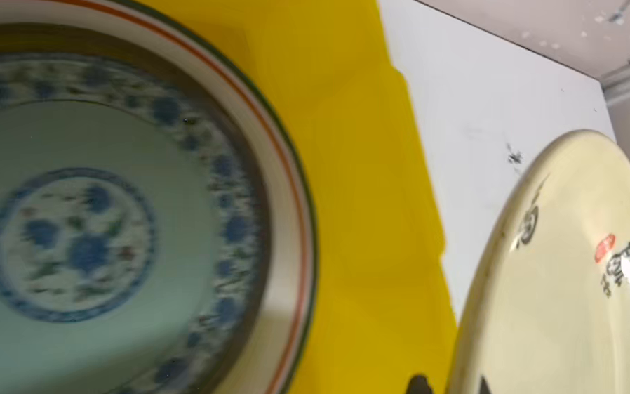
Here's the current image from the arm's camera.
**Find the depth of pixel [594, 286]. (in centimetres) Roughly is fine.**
16

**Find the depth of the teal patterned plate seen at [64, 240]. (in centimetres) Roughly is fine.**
21

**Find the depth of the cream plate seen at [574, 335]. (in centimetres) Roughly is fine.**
15

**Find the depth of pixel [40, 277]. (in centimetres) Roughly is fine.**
21

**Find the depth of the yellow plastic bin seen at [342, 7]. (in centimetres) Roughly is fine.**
24

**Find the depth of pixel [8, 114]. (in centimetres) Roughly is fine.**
21

